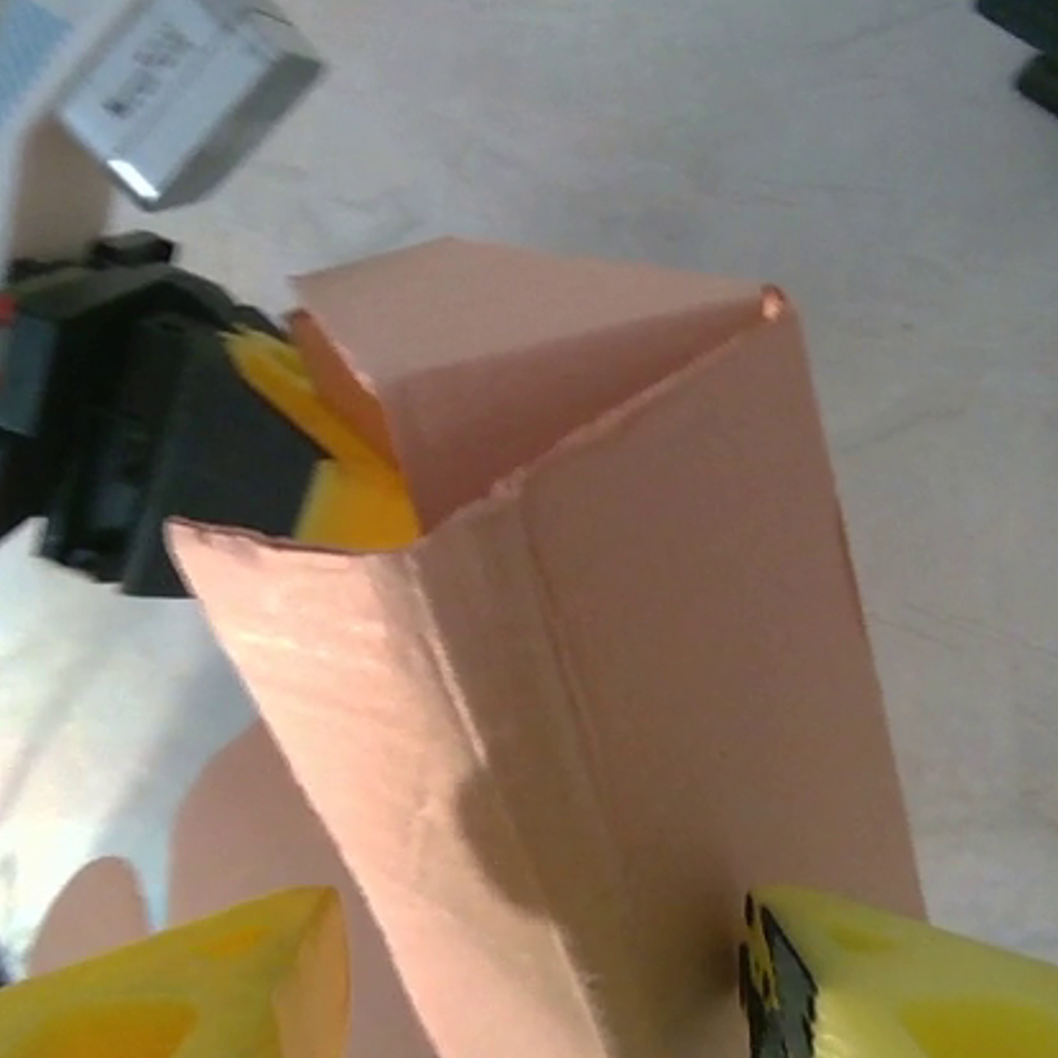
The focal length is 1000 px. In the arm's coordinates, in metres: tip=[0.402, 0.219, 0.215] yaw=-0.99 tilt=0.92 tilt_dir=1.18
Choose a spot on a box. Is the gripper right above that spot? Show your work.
Box: at (613, 712)
Where the gripper would land: (1023, 864)
Gap right in the picture ~ 0.015 m (as if seen from straight overhead; perspective puts the point's pixel left of the landing spot)
Gap up in the picture ~ 0.020 m
Picture right, in the arm's axes = (cos(yaw), sin(yaw)) = (cos(-0.99), sin(-0.99)) = (0.549, -0.836)
Picture up, in the arm's axes = (-sin(yaw), cos(yaw)) = (0.836, 0.549)
Move = gap right * picture right + gap up * picture up = 0.015 * (0.549, -0.836) + 0.020 * (0.836, 0.549) = (0.025, -0.002) m
New position = tip + move = (0.402, 0.219) + (0.025, -0.002) = (0.427, 0.217) m
Distance to move = sqrt(0.025**2 + (-0.002)**2) = 0.025 m
Lined up (within 0.02 m)? 0.025 >= 0.02, so no
